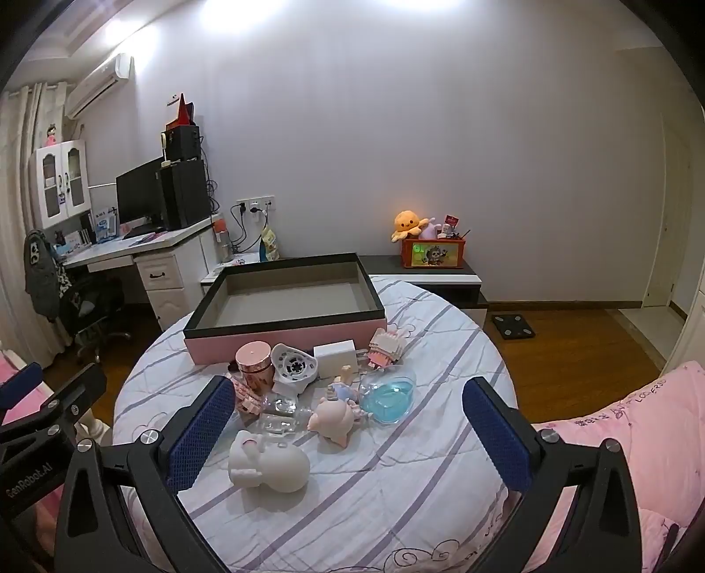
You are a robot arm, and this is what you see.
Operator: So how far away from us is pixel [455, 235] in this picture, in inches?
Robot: 54.6 inches
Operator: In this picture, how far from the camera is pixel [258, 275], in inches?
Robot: 21.2 inches
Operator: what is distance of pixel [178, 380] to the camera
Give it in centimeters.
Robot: 31.4 centimeters
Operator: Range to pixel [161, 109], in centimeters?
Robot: 115.6 centimeters
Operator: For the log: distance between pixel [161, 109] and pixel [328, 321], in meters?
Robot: 1.988 meters
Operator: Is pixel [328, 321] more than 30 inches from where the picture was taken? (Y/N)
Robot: N
